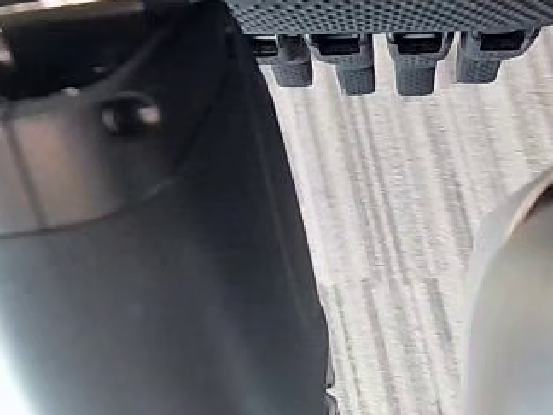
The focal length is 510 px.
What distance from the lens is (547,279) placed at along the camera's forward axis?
0.075 meters

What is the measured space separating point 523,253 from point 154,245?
0.199 ft

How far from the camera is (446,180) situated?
58.3cm

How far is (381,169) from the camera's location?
63.9 cm

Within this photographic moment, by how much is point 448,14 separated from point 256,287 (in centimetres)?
5.5

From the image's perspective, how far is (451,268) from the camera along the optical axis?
1.917 ft

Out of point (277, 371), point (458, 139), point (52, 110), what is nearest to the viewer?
point (52, 110)

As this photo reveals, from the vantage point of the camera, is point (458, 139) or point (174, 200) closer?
point (174, 200)

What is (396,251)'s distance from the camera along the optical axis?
0.630 metres

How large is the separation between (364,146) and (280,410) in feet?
1.985

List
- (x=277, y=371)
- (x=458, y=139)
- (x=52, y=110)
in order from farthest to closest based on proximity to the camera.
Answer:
(x=458, y=139)
(x=277, y=371)
(x=52, y=110)

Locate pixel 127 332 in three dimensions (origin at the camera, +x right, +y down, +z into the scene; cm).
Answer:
(-1.5, 1.2, 5.6)

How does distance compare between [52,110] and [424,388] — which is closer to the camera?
[52,110]

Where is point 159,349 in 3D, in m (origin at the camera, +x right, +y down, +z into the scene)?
(-0.012, 0.015, 0.057)

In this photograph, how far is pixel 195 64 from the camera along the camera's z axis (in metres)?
0.054

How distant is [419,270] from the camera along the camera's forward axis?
0.611 m

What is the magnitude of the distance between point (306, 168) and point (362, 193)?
3.86 inches

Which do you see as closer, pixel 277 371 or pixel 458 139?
pixel 277 371

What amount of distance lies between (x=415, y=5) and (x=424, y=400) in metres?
0.615

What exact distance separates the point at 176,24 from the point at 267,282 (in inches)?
1.26

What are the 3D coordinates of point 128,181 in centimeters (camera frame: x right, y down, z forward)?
(-1.3, -0.3, 5.1)

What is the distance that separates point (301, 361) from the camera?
0.243 ft

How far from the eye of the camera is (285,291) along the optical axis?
6.9 centimetres
